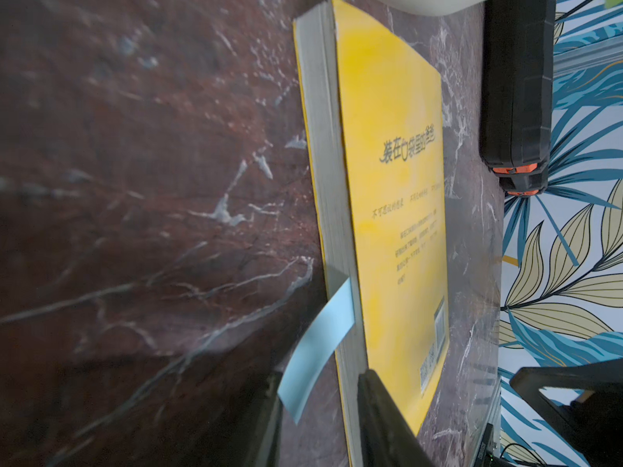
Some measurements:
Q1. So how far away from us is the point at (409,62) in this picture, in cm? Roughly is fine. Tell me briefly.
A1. That's 14 cm.

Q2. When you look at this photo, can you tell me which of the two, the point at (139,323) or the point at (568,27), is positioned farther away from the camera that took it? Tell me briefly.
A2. The point at (568,27) is the farther one.

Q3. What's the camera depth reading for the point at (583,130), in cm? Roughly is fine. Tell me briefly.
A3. Looks like 59 cm.

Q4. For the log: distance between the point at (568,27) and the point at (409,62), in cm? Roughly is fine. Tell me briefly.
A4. I get 70 cm.

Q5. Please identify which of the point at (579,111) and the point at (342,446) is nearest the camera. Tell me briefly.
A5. Closer: the point at (342,446)

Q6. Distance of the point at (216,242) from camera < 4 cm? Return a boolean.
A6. False

